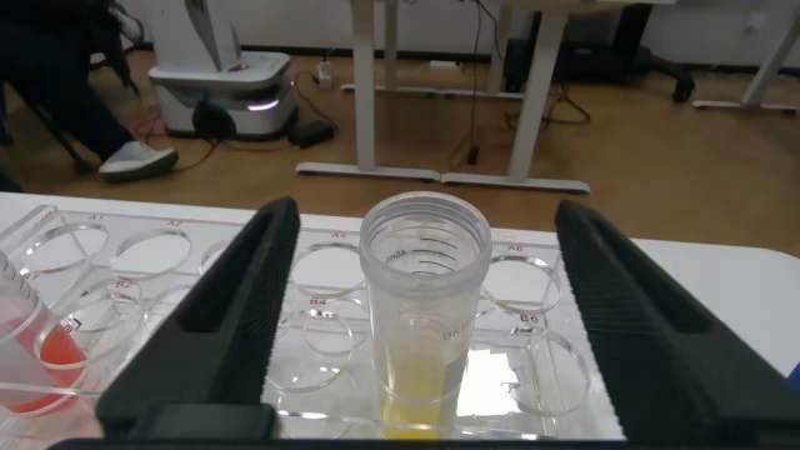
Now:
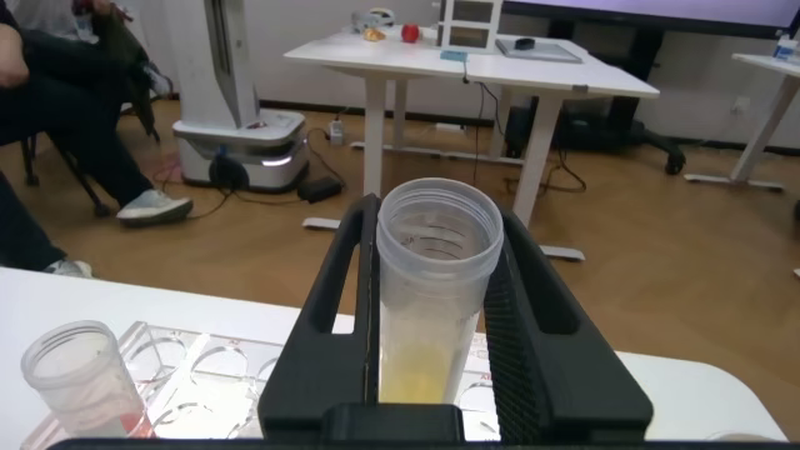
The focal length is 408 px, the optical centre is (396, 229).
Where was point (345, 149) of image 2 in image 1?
[335, 92]
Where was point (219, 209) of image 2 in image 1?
[207, 159]
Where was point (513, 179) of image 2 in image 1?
[513, 114]
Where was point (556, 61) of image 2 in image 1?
out of view
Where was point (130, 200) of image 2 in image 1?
[112, 153]
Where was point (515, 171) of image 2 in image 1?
[515, 107]
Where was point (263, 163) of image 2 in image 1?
[248, 107]
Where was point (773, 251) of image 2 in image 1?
[785, 175]
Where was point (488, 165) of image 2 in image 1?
[486, 101]
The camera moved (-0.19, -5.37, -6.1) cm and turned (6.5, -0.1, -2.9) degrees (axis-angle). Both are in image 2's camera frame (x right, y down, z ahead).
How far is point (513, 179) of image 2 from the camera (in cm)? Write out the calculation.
Match in image 1: (513, 114)
Lens distortion: small
Corrected for the turn = (513, 114) rotated by (-6.5, 0.1, 2.9) degrees = (515, 168)
Shift in y = 168 - 179 = -11 px
Pixels from centre = 168 - 229 = -61 px
Depth = (focal length * move down - pixels from centre * move ahead) / shift = (408 * (-5.37) - (-61) * (-6.1)) / (-11) = (-2190.96 - 372.1) / (-11) = -2563.06 / (-11) = 233.0 cm
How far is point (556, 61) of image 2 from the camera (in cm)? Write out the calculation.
Match in image 1: out of view, so can't triangulate
Depth by eye ~ 152.4 cm
